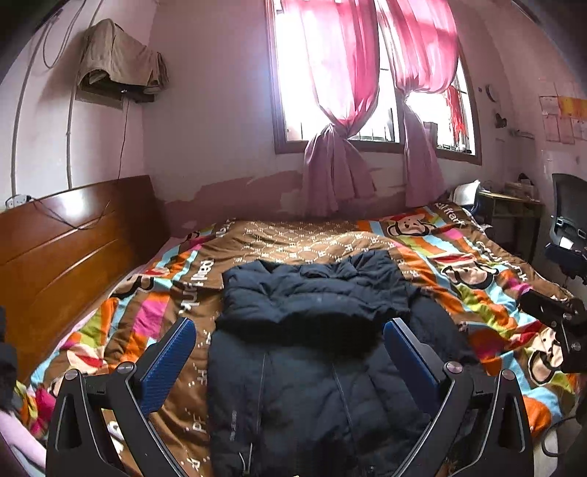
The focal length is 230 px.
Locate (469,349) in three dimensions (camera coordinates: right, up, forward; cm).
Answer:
(38.3, -20.4, 33.8)

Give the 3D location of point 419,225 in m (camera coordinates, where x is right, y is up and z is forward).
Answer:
(0.779, 0.176, 1.195)

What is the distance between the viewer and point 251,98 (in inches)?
51.98

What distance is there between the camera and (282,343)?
413 millimetres

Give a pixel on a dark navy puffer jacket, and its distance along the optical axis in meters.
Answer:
(312, 349), 0.404 meters

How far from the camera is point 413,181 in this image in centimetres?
142.9

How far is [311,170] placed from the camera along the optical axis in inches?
54.05

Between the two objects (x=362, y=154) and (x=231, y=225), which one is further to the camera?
(x=362, y=154)

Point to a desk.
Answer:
(510, 209)

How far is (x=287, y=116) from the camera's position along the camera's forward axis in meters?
1.40

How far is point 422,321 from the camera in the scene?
43.6cm

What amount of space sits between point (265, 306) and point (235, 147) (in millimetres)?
1331

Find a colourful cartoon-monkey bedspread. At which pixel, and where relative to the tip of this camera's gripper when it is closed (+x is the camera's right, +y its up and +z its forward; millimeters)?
(459, 264), offset (701, -7, 618)

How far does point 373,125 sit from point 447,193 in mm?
808

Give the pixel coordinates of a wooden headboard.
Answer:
(66, 242)

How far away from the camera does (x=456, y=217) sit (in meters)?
1.15

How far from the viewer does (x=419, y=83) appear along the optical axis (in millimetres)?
1143

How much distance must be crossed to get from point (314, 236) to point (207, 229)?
0.60 m

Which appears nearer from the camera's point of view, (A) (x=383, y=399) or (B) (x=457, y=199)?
(A) (x=383, y=399)

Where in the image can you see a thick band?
[316,294]

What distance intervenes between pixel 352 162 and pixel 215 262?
108.2 cm

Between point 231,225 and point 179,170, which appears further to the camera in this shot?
point 179,170
